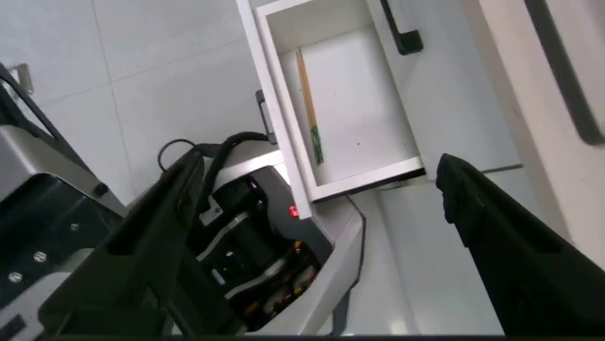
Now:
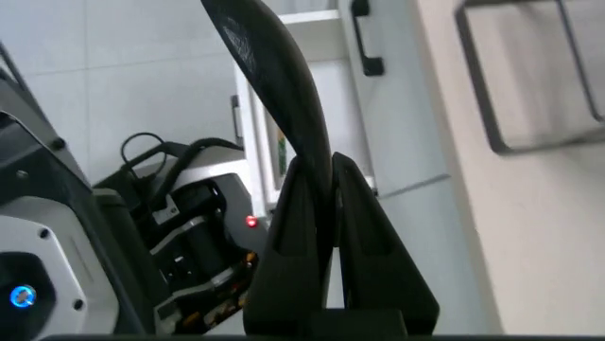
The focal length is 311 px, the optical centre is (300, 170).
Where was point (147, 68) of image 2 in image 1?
[166, 71]
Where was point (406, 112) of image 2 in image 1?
[456, 92]
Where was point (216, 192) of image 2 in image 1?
[254, 186]
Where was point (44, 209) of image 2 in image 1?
hidden
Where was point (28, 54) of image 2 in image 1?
[56, 78]
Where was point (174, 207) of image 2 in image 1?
[217, 207]
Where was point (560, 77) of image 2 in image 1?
out of view
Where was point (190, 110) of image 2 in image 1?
[215, 106]
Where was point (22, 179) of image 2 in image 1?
[75, 232]
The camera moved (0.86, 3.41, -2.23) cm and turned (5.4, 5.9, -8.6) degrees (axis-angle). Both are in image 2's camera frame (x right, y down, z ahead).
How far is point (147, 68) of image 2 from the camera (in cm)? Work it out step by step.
Same point in image 1: (166, 71)
Lens distortion: small
With the camera's turn undone = (166, 71) rotated by (-5.4, -5.9, 8.6) degrees = (146, 77)
Parallax in y = 77 - 68 = 9 px, too small to triangulate
Depth by eye ≈ 104.6 cm
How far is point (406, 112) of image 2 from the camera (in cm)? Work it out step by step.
Same point in image 1: (456, 92)
Lens distortion: small
With the camera's turn undone = (456, 92) rotated by (-5.4, -5.9, 8.6) degrees = (423, 145)
Parallax in y = 145 - 112 = 33 px
Pixels from centre = 145 - 170 = -25 px
Depth = (focal length · move down - pixels from centre · move ahead) / parallax = (311 · 3.41 - (-25) · (-2.23)) / 33 = (1060.51 - 55.75) / 33 = 1004.76 / 33 = 30.4 cm
